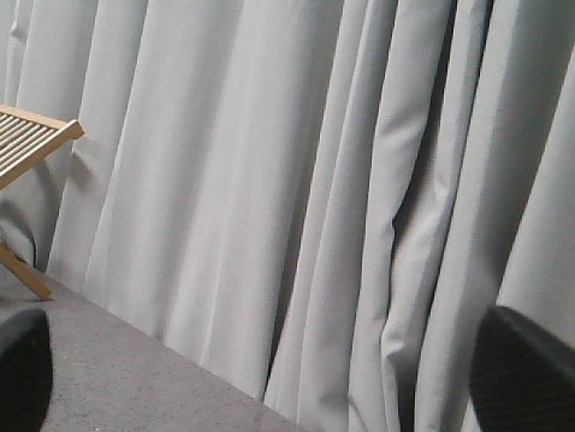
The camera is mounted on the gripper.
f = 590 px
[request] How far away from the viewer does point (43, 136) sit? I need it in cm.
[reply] 84.5 cm or so.
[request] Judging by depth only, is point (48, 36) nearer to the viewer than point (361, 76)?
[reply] Nope.
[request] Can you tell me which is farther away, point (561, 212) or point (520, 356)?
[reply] Point (561, 212) is further away.
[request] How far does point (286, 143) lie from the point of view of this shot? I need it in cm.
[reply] Maybe 69.0 cm.
